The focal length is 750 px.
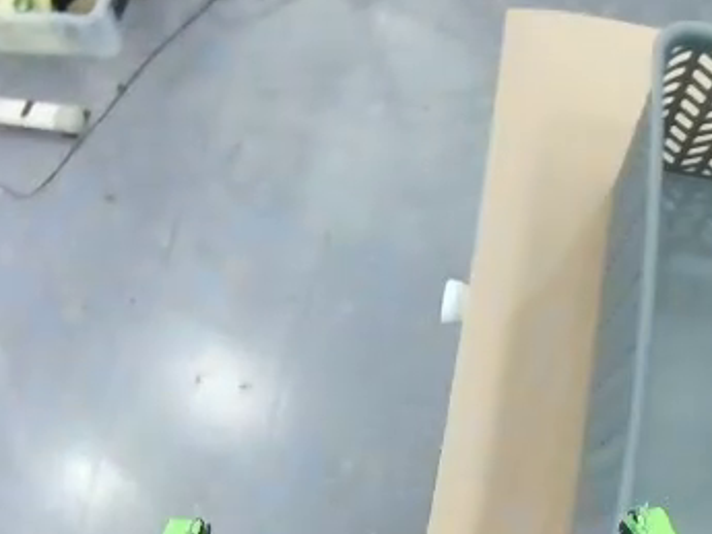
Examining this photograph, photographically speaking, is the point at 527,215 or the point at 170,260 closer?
the point at 527,215

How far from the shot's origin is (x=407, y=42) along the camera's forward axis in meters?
1.546

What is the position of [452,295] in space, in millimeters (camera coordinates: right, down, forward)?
(169, 50, 1301)

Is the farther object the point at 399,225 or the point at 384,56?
the point at 384,56

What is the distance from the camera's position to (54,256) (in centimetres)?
144.8

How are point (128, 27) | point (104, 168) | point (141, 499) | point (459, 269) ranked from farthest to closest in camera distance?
point (128, 27), point (104, 168), point (459, 269), point (141, 499)

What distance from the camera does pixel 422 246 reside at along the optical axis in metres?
1.373

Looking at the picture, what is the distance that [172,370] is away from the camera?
4.361 ft

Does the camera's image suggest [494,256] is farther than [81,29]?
No

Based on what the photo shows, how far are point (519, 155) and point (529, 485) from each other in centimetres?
19.4

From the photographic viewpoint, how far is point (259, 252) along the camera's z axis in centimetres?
139.9

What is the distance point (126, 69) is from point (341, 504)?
1047 mm

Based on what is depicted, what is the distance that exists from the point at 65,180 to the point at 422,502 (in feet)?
3.208

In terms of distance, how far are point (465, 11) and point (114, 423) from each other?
111.1 centimetres

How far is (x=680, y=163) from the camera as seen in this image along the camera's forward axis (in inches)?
16.56

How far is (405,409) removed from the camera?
126.0 centimetres

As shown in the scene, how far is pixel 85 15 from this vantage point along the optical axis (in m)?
1.549

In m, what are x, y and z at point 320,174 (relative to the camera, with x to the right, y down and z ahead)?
(-0.068, -0.180, 1.448)

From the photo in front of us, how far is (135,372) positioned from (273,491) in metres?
0.344

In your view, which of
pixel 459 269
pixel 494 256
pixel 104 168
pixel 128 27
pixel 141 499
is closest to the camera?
pixel 494 256

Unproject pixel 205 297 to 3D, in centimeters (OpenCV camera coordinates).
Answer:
(-28.0, 5.6, 137.6)

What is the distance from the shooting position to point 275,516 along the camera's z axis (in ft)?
3.962

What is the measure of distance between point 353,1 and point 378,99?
0.905ft
